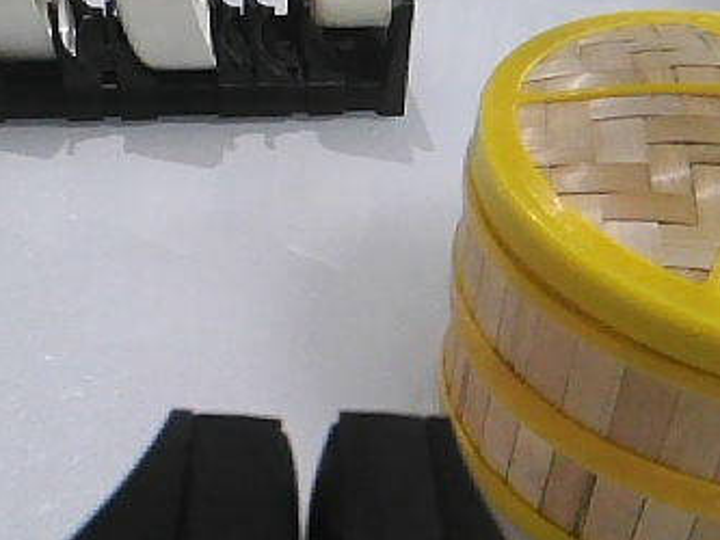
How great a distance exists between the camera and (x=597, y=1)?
0.86 meters

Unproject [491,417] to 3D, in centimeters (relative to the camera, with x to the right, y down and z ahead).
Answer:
(5.2, 5.9, 42.4)

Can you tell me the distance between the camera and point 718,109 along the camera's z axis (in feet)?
1.28

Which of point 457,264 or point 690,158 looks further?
point 457,264

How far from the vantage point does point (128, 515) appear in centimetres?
9.1

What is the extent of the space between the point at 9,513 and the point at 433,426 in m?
0.35

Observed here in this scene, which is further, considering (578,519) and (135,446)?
(135,446)

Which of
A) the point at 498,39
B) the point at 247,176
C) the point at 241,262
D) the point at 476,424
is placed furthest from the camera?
the point at 498,39

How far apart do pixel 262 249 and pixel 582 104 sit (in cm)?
22.6

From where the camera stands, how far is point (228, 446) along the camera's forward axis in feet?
0.35

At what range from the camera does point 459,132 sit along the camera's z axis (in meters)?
0.68

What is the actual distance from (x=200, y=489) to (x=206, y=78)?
59.2 cm

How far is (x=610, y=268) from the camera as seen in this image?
340mm

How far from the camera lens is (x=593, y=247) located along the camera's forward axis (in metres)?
0.35

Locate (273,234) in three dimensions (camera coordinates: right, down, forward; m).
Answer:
(-0.048, -0.020, 0.582)

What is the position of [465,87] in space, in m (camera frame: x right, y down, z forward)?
(0.073, -0.125, 0.730)

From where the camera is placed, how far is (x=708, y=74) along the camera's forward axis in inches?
16.05

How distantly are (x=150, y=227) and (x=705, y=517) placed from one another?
0.33 metres

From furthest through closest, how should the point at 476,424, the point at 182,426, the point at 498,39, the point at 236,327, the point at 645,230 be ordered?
the point at 498,39, the point at 236,327, the point at 476,424, the point at 645,230, the point at 182,426

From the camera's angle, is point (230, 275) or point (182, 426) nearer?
point (182, 426)

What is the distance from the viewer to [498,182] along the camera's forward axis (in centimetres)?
37.4

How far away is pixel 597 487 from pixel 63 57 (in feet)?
1.40

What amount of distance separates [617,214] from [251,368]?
0.21m
